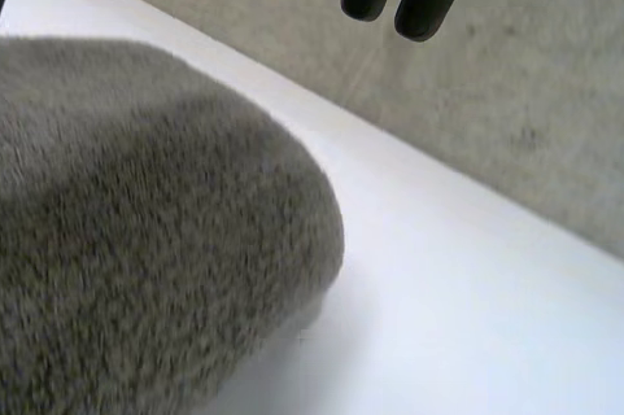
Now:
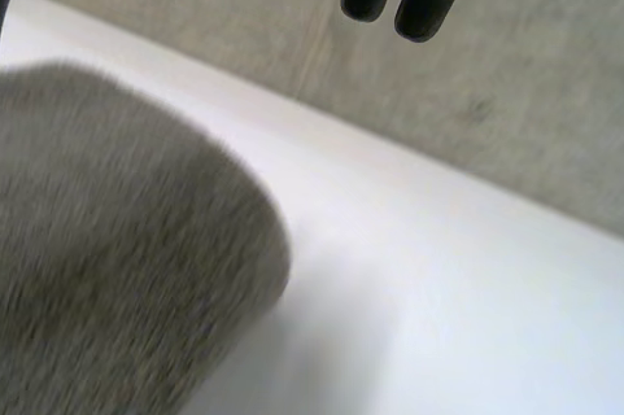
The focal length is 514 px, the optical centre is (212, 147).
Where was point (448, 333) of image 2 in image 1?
[486, 355]
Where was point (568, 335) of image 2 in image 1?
[610, 375]
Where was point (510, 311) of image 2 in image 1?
[550, 343]
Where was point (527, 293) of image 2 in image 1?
[568, 327]
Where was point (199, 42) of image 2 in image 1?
[251, 38]
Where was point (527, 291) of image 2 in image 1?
[568, 325]
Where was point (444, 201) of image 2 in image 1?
[487, 225]
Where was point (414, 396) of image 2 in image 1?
[450, 412]
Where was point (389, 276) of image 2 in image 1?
[430, 291]
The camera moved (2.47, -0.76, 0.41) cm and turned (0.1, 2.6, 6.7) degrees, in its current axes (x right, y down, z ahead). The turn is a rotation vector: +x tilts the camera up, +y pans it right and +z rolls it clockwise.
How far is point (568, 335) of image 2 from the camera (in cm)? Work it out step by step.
Same point in image 1: (610, 375)
Lens distortion: too large to triangulate
Depth ≈ 37.3 cm
